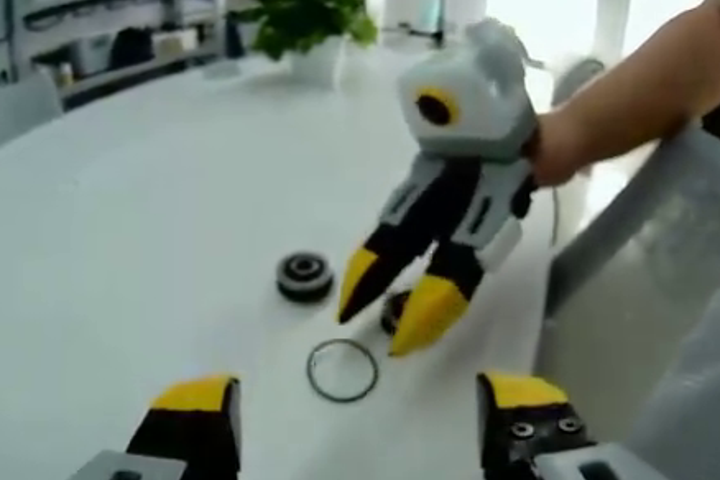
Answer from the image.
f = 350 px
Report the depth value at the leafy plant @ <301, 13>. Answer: 73.0 centimeters from the camera.
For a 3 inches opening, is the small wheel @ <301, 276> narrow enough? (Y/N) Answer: Y
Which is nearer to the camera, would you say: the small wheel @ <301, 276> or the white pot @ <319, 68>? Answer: Closer: the small wheel
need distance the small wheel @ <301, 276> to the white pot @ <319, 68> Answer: Just about 72.8 centimeters.
